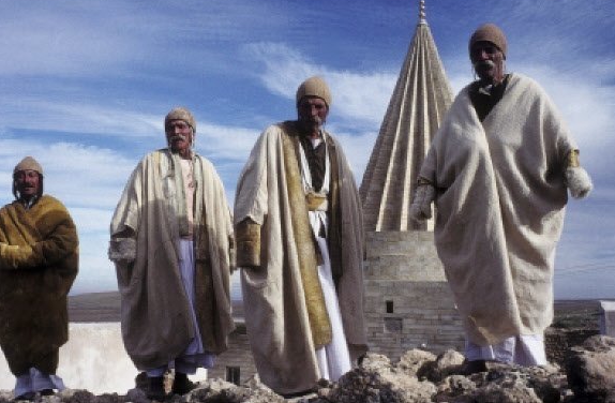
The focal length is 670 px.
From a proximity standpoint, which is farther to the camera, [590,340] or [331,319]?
[331,319]

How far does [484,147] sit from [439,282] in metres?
11.6

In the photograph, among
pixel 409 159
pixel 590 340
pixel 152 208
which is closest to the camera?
pixel 590 340

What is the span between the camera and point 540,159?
388 cm

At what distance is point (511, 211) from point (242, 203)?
1567mm

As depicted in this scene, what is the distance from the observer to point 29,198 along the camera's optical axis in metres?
4.80

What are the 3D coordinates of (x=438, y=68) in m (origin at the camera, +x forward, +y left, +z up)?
(22.86, -4.43, 4.50)

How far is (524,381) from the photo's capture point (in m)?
2.69

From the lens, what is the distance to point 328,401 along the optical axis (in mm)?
2936

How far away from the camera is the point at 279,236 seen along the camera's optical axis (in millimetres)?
4049

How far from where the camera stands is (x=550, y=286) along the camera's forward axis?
3868 millimetres

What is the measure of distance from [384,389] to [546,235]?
1591mm

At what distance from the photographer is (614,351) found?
278 cm

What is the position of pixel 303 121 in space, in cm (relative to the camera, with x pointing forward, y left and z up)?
(434, 2, 51)

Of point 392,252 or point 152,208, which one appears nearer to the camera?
point 152,208

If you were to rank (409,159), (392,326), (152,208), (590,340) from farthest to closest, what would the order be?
1. (409,159)
2. (392,326)
3. (152,208)
4. (590,340)

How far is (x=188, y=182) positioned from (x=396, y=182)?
659 inches

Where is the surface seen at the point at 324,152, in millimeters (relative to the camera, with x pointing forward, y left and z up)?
(4355, -107, 315)

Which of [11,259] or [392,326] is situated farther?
[392,326]

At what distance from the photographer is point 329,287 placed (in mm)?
4171

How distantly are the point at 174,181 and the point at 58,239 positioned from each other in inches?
35.6

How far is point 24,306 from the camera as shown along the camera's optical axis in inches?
180

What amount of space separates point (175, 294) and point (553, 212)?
8.31 ft
